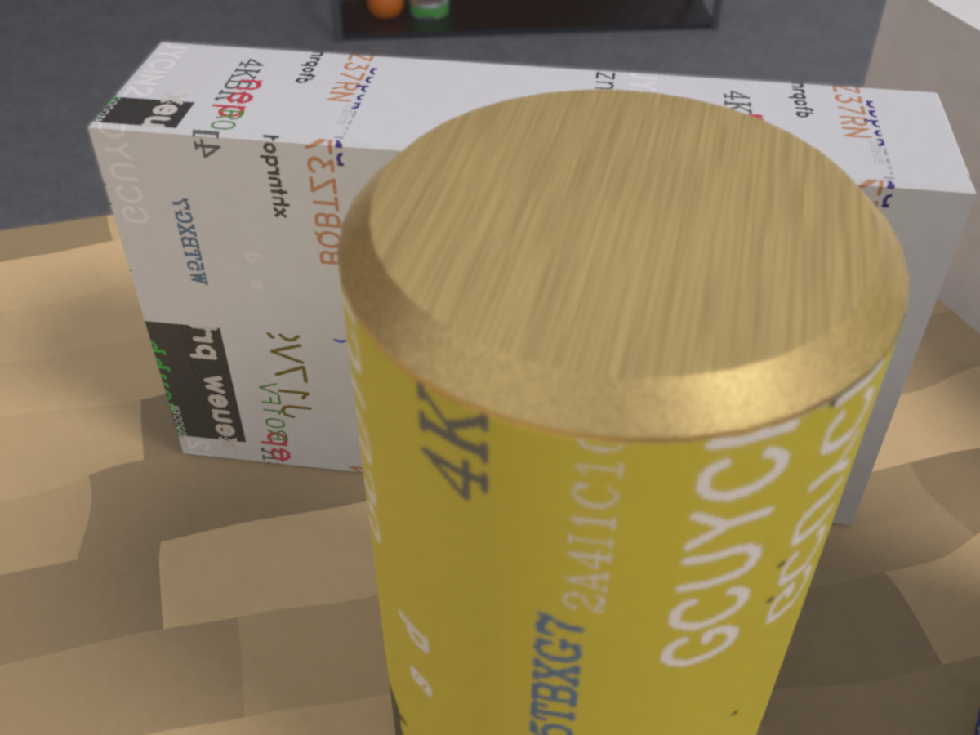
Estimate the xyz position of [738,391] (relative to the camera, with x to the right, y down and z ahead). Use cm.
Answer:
(2.4, 0.2, 9.7)

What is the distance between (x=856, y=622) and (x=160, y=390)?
0.181 meters

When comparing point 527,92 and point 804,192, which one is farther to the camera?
point 527,92

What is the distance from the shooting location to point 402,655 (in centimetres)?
14.9

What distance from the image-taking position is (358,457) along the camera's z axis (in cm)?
24.6

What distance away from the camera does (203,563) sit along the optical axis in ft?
0.756

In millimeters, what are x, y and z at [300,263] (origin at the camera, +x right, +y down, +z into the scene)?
(-39, -21, 208)

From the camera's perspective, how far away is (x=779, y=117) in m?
0.195

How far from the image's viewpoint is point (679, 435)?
9.6cm

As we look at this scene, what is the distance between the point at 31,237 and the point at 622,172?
25.8 centimetres

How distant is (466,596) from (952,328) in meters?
0.220

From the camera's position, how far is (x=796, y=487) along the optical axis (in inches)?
4.28

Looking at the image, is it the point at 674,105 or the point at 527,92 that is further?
the point at 527,92

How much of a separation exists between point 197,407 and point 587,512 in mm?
159

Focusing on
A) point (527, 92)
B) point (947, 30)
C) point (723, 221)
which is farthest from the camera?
point (947, 30)

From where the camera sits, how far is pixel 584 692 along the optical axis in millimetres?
127

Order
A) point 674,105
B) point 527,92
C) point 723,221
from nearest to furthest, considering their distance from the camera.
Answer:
point 723,221, point 674,105, point 527,92

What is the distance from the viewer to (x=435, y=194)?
0.394 feet

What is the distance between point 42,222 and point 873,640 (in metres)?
1.734

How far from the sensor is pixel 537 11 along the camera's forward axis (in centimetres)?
230.4

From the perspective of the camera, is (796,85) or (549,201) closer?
(549,201)

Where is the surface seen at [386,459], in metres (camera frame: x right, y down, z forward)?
(-0.012, 0.011, 0.119)
